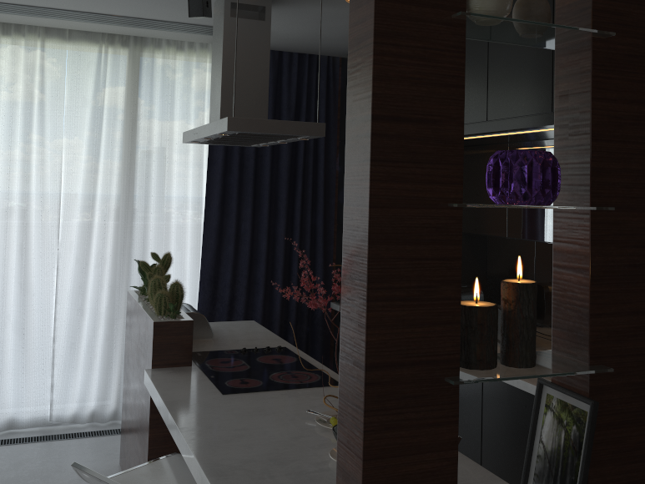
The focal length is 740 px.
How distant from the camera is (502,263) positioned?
15.1 ft

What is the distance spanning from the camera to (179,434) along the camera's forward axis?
253cm

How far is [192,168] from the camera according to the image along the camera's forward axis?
16.8 ft

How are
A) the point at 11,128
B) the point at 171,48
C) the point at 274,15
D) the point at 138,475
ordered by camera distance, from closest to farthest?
the point at 138,475, the point at 274,15, the point at 11,128, the point at 171,48

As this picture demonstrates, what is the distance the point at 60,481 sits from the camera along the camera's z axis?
410 cm

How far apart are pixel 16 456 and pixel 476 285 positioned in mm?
3868

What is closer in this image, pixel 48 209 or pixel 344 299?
pixel 344 299

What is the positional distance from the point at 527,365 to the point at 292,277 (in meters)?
4.04

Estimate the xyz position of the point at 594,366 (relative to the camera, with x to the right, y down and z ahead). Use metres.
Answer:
(0.50, 0.23, 1.37)

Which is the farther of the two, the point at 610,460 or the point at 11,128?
the point at 11,128

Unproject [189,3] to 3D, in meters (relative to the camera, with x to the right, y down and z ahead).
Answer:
(-0.67, -1.19, 3.59)

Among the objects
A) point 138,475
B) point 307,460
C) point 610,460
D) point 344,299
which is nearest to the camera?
point 344,299

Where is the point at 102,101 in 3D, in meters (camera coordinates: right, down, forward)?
(-1.44, -0.92, 4.79)

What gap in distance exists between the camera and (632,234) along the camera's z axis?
4.58 feet

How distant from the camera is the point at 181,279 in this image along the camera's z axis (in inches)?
201

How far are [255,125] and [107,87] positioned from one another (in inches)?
85.3

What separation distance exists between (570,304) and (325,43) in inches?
148

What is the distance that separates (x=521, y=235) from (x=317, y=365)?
4.66 feet

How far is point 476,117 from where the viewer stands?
143 inches

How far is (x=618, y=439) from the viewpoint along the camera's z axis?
141 centimetres

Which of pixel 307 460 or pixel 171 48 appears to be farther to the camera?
pixel 171 48

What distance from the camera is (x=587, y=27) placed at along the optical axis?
1.35 m

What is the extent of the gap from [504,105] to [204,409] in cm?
190
